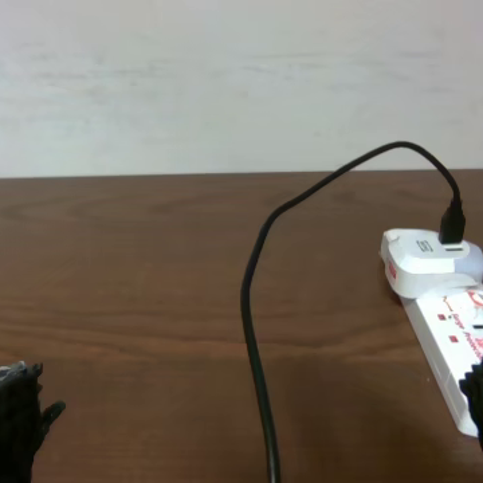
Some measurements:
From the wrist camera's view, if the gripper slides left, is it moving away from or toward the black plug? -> Away from.
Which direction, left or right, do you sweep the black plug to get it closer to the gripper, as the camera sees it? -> Left.
